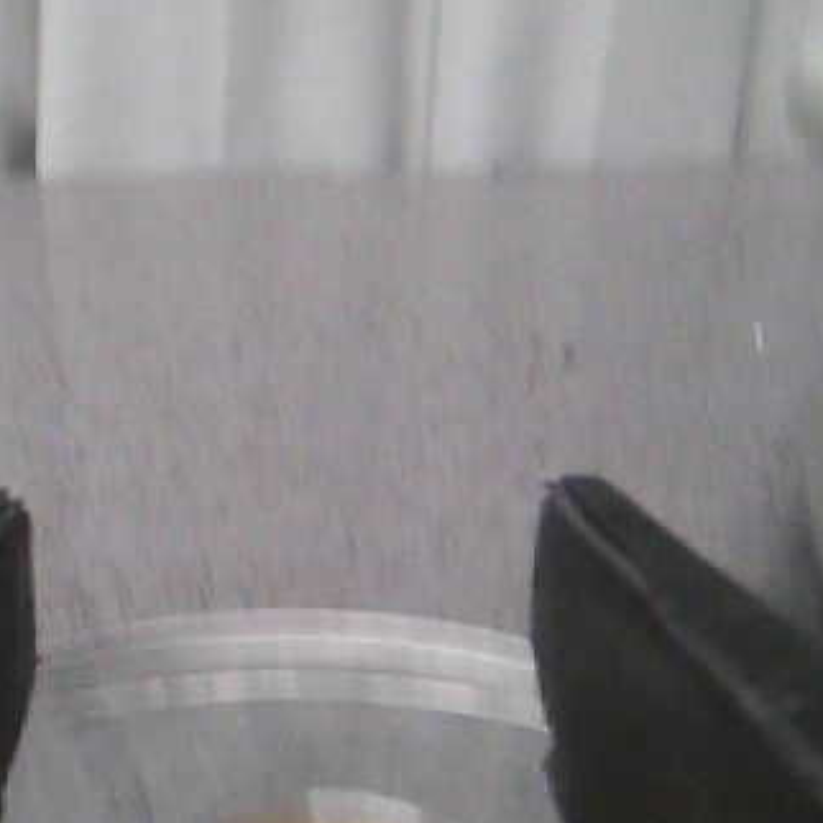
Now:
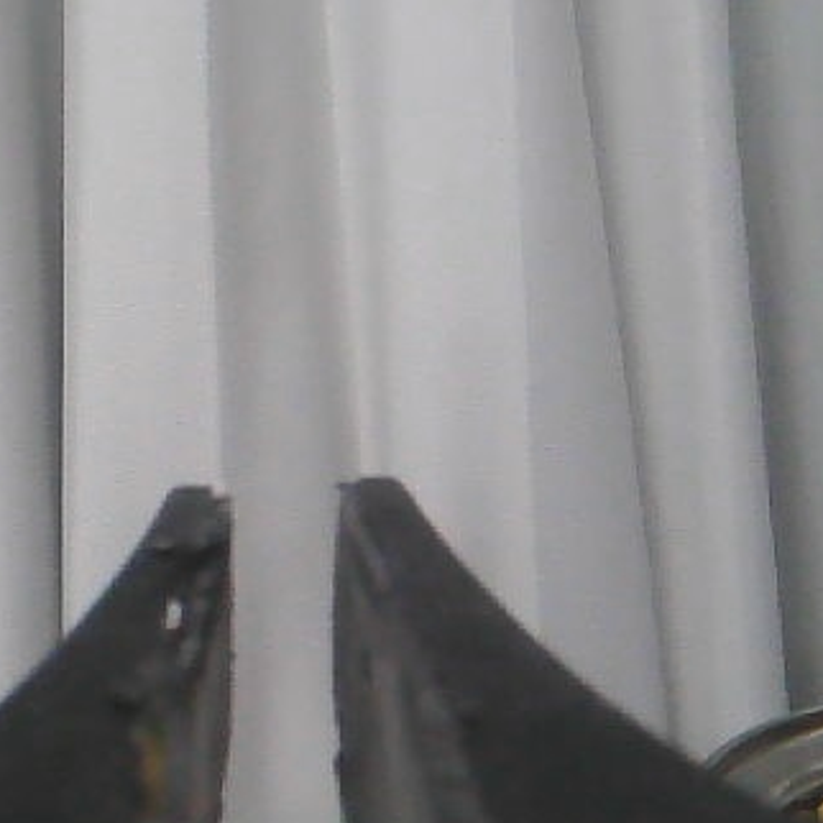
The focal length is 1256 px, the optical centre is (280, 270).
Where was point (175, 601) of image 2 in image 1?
on the gripper
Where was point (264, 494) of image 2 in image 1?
out of view
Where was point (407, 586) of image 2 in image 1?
on the gripper
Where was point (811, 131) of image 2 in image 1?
out of view
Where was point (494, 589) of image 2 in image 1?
out of view
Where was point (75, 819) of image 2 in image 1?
on the gripper
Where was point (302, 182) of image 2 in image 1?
out of view
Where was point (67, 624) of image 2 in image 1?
out of view
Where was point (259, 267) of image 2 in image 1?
out of view
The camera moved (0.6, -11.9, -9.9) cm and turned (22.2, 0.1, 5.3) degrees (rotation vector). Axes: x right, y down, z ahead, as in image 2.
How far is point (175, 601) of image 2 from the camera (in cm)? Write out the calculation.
Match in image 1: it moves with the camera, so can't triangulate
Estimated depth ≈ 8.8 cm
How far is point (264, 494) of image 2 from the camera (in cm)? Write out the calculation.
Match in image 1: out of view, so can't triangulate
Estimated depth ≈ 64.6 cm
